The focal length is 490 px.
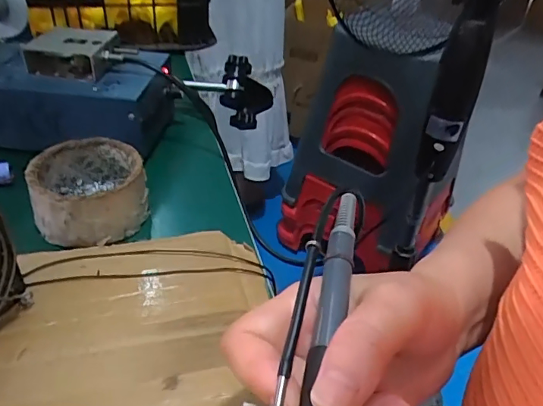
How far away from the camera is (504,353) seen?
0.748ft

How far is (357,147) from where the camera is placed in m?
1.282

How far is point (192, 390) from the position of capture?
27.8cm

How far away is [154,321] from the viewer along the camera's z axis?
315mm

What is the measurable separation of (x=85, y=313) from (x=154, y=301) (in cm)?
4.4

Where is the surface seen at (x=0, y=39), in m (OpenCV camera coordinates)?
(-0.294, -0.178, 0.530)

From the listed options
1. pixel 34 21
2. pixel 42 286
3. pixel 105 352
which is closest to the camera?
pixel 105 352

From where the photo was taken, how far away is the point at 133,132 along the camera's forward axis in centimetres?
46.0

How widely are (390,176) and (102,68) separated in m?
0.856

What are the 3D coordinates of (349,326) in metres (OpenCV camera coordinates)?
(0.031, 0.050, 0.195)

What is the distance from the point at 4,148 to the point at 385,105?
2.967 ft

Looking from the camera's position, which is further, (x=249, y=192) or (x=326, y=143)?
(x=249, y=192)

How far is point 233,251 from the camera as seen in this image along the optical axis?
1.214ft

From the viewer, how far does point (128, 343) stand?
0.302 metres

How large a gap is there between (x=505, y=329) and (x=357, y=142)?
3.465ft

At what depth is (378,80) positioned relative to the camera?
1.134 metres

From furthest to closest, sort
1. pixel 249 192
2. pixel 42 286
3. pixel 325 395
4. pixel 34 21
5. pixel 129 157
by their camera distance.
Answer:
1. pixel 249 192
2. pixel 34 21
3. pixel 129 157
4. pixel 42 286
5. pixel 325 395

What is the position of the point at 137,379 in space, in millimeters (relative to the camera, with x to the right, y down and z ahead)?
(-77, 102, 281)

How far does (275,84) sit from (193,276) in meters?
1.201

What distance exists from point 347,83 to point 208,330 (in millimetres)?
894

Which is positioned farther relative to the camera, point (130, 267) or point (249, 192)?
point (249, 192)

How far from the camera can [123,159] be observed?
0.416 m

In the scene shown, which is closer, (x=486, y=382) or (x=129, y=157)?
(x=486, y=382)
